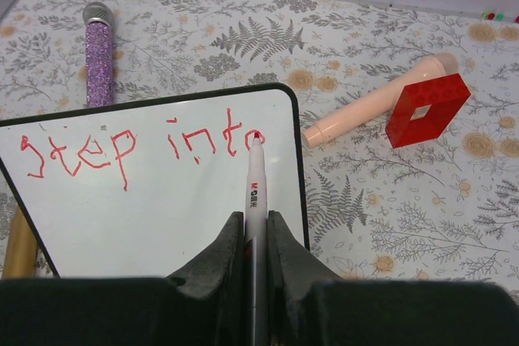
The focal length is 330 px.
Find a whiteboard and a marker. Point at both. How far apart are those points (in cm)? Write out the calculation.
Whiteboard: pixel (124, 173), depth ≈ 33.0 cm
Marker: pixel (258, 342), depth ≈ 9.0 cm
Difference in the image plane ≈ 14.2 cm
Depth difference = 33.0 − 9.0 = 24.0 cm
Straight-line distance = √(difference in the image plane² + depth difference²) = √(14.2² + 24.0²) = 27.9 cm
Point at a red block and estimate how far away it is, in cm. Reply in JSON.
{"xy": [437, 95], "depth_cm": 36.5}
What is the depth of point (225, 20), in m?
0.579
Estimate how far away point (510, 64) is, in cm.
48.5
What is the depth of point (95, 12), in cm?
55.8
